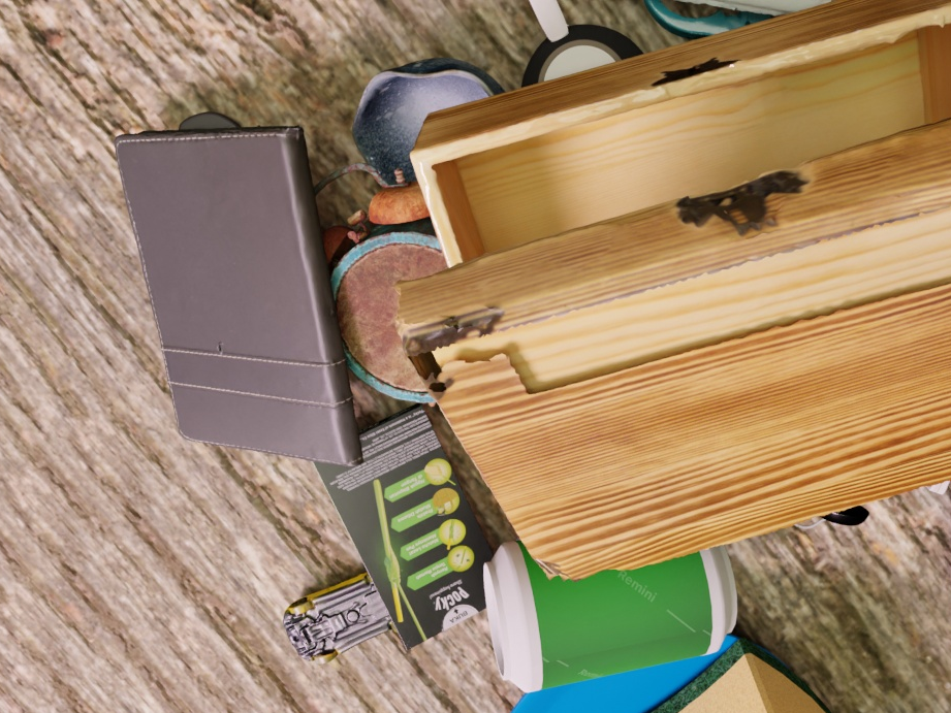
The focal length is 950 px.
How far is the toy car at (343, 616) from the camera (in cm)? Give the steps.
Opposite edges: (290, 642), (379, 595)
Physical size: about 7.2 cm
Apparent size = sqrt((379 - 290)^2 + (642 - 595)^2) = 101 px
Depth = focal length * physical size / apparent size = 950 * 7.2 / 101 = 67.7 cm
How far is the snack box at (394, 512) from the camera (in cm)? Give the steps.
Opposite edges: (366, 430), (459, 623)
Physical size: about 14.8 cm
Apparent size = sqrt((459 - 366)^2 + (623 - 430)^2) = 214 px
Depth = focal length * physical size / apparent size = 950 * 14.8 / 214 = 65.7 cm
